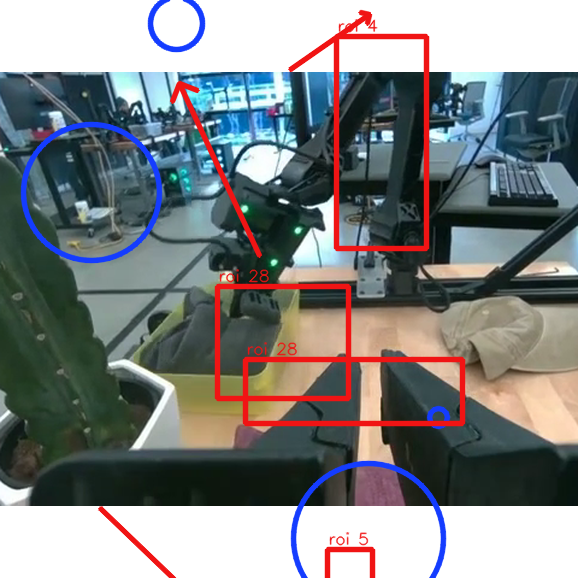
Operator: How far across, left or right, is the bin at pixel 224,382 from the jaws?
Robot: For the bin at pixel 224,382: 0.136 m left.
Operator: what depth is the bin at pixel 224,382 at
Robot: 0.463 m, roughly.
